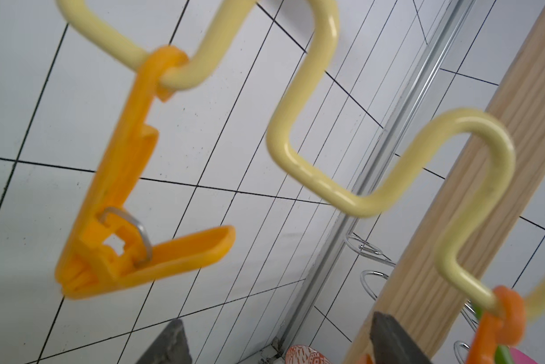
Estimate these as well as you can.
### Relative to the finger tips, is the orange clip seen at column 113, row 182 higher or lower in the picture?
higher

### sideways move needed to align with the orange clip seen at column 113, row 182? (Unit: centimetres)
4.1 cm to the left

